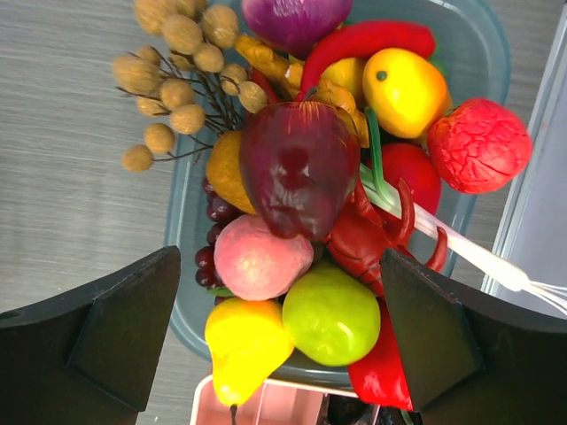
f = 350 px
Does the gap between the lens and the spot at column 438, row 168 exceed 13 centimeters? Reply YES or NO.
YES
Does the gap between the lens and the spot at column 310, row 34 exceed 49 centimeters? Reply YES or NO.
NO
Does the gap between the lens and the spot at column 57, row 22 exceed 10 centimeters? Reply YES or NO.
YES
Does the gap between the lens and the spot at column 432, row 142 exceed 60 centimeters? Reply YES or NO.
NO
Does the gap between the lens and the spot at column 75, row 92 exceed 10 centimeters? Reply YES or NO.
YES
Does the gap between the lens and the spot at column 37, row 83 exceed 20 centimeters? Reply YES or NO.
YES
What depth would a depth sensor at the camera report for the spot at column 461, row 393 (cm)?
8.1 centimeters
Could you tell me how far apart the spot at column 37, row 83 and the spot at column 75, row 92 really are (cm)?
3.8 centimeters
